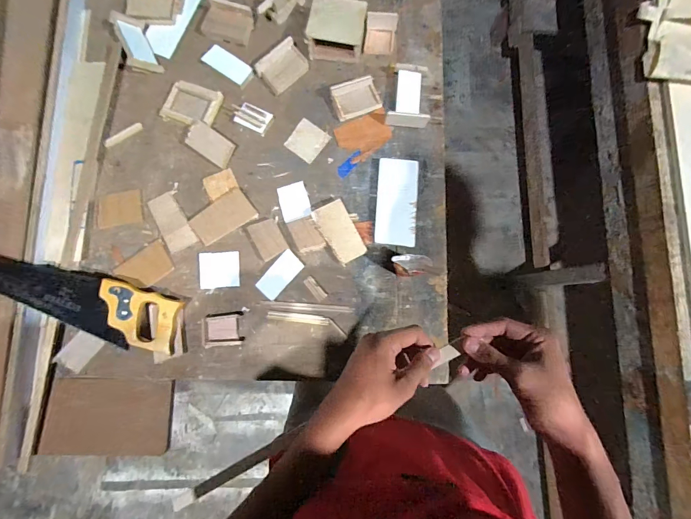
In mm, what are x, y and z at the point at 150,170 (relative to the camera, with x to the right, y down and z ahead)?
(-380, -173, 683)

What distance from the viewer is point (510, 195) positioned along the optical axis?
4.972ft

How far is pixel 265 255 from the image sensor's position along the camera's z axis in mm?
653

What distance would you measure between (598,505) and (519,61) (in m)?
1.50

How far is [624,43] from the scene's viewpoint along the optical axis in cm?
84.2

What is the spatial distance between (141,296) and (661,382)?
102.8 cm

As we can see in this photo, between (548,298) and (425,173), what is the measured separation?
0.81 metres

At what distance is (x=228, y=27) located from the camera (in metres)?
0.70

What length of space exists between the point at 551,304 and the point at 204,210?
114.6cm

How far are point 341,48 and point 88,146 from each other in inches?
20.71

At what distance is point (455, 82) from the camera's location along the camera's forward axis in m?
1.61

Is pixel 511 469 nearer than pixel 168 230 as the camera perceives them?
Yes

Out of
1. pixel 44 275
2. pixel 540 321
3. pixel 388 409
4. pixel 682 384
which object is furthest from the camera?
pixel 540 321

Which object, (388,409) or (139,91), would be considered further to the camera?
(139,91)

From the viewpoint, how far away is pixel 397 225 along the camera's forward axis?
65.9 centimetres

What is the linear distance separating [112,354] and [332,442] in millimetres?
496

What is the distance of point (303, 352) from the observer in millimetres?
645

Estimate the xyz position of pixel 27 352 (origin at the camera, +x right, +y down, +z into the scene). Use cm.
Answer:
(-55.9, 16.4, 61.6)

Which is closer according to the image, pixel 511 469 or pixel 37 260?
pixel 511 469

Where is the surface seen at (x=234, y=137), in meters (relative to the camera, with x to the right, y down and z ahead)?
(-0.218, -0.239, 0.689)

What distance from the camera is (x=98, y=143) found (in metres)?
0.68

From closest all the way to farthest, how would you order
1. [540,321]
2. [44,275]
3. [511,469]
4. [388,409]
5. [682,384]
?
1. [388,409]
2. [511,469]
3. [44,275]
4. [682,384]
5. [540,321]

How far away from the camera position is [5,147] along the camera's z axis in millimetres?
634
